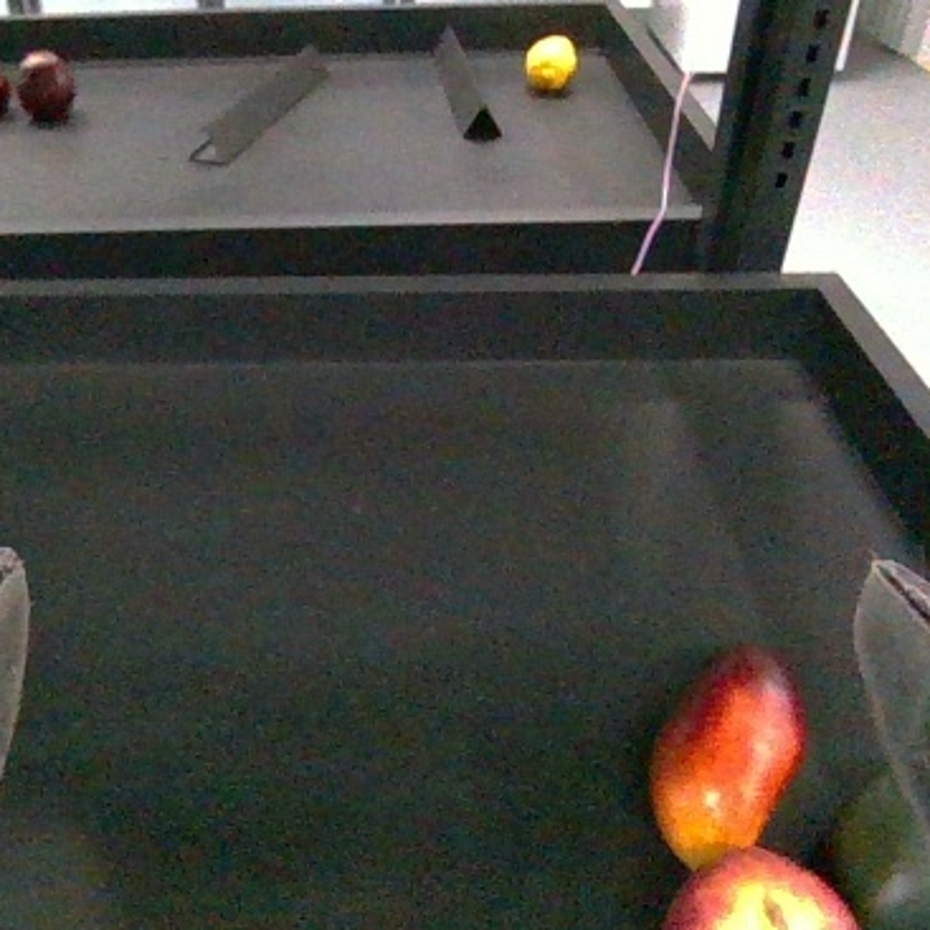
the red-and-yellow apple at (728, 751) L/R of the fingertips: right
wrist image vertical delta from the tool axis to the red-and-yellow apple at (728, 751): 12.8 inches down
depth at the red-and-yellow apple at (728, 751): 18.7 inches
